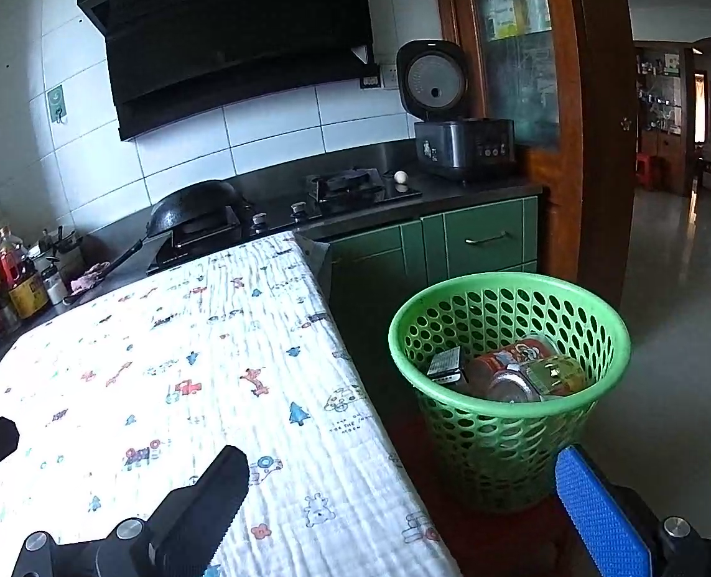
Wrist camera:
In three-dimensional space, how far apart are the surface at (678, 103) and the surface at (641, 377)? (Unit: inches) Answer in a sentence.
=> The straight-line distance between the surface at (678, 103) and the surface at (641, 377) is 174.9 inches.
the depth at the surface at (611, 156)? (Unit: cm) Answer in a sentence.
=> The z-distance from the camera to the surface at (611, 156) is 89.8 centimeters.
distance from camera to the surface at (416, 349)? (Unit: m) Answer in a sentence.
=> Relative to the camera, the surface at (416, 349) sits at a depth of 0.474 meters.
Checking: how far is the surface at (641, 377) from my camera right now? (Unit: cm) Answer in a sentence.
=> From the lens, the surface at (641, 377) is about 120.9 centimeters away.
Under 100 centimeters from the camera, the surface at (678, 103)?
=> No
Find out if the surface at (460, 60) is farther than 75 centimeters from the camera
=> Yes
